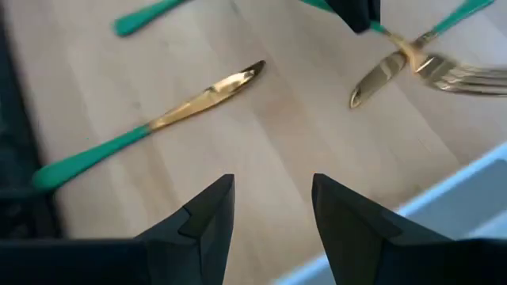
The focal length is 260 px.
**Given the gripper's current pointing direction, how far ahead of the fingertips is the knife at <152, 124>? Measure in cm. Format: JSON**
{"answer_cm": 13.4}

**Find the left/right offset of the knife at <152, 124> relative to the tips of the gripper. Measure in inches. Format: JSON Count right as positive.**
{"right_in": -4.1}

